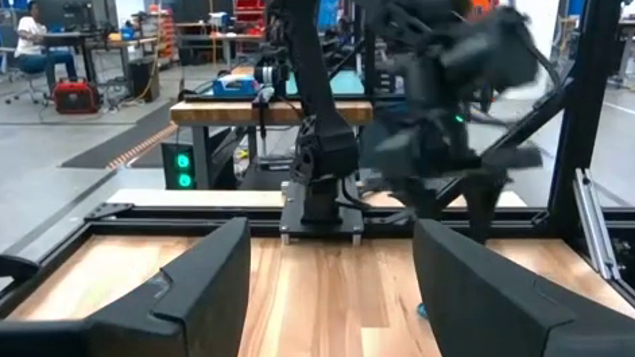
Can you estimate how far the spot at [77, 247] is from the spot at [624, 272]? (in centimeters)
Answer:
Just about 81.5cm.
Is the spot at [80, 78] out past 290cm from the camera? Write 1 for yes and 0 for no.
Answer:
1
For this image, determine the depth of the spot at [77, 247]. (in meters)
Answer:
It's roughly 0.635m from the lens.
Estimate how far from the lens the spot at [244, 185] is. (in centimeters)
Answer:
I'd say 230.2cm.
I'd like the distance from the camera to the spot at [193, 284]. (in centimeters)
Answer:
Somewhere near 7.0cm.
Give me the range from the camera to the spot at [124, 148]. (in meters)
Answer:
Estimated at 3.841m.
